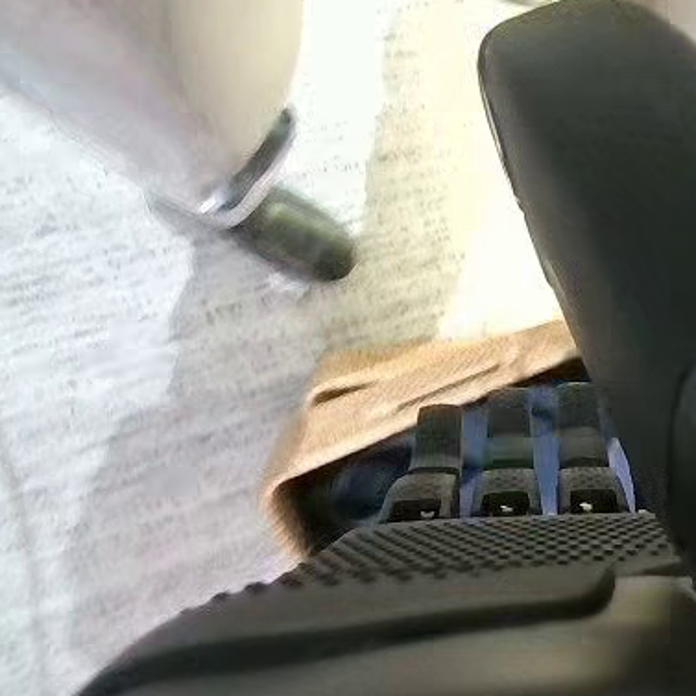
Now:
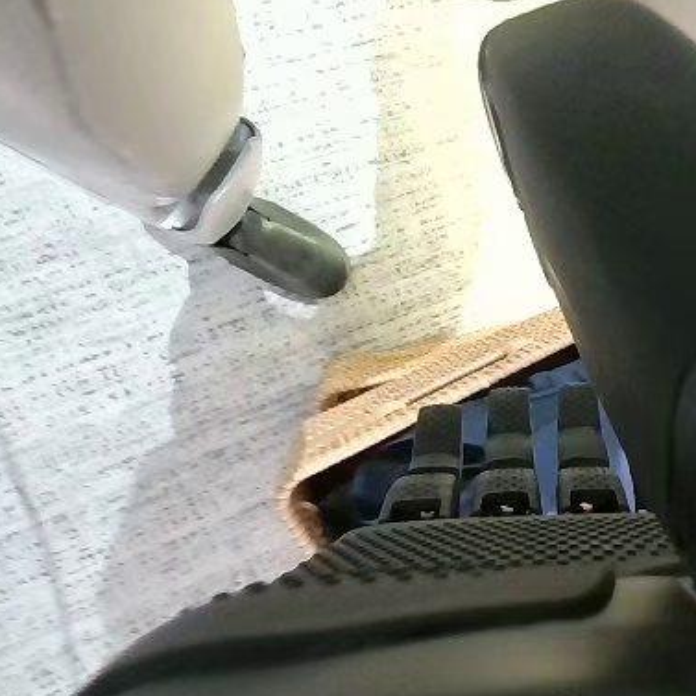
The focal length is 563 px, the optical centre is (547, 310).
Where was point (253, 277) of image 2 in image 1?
[255, 265]
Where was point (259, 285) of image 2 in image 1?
[259, 272]
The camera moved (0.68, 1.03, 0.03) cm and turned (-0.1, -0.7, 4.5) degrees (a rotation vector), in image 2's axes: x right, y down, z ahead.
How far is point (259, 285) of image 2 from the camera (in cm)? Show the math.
Same point in image 1: (259, 272)
Lens distortion: small
With the camera's turn undone = (259, 272) rotated by (0.1, 0.7, -4.5) degrees = (265, 294)
Shift in y = 294 - 285 = 9 px, too small to triangulate
Estimated depth ~ 65.4 cm
